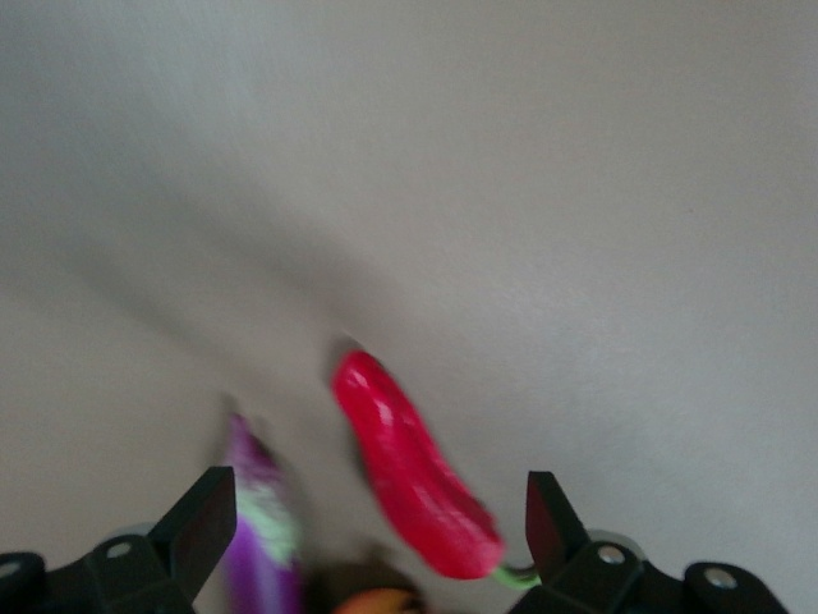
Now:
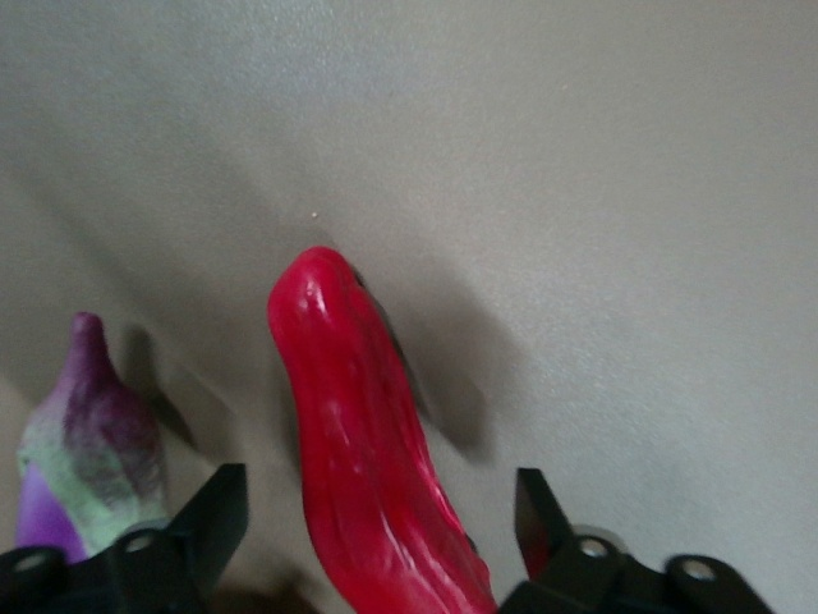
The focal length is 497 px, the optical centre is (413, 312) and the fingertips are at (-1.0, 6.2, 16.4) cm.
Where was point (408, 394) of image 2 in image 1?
[421, 422]
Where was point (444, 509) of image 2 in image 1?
[457, 485]
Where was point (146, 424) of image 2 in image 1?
[280, 470]
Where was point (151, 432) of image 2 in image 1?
[283, 474]
